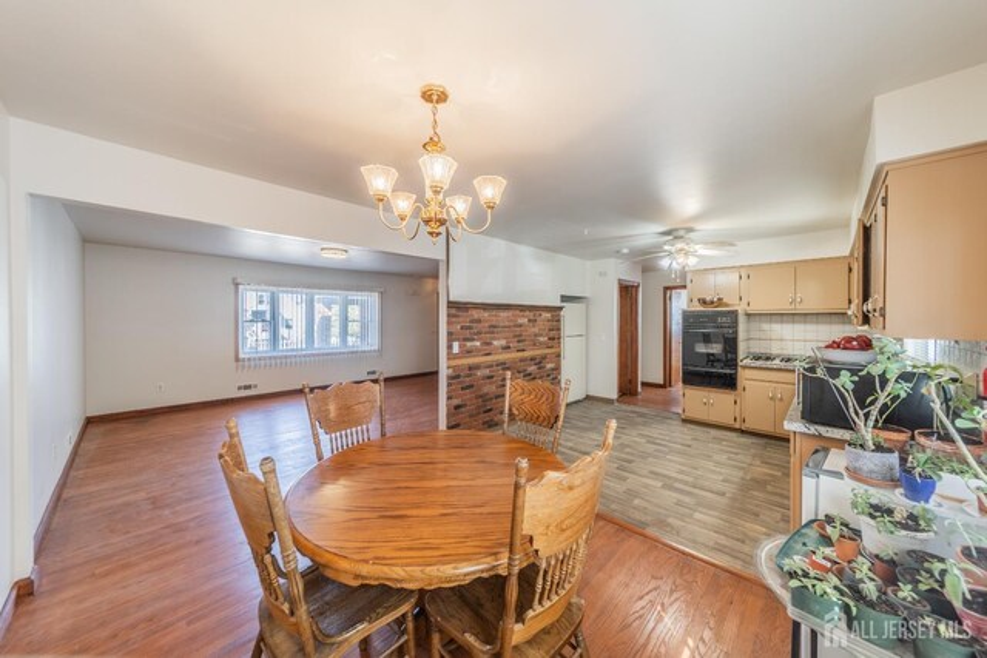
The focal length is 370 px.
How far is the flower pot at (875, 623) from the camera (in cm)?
74.6
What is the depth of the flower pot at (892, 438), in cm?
151.0
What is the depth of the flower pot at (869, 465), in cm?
129.0
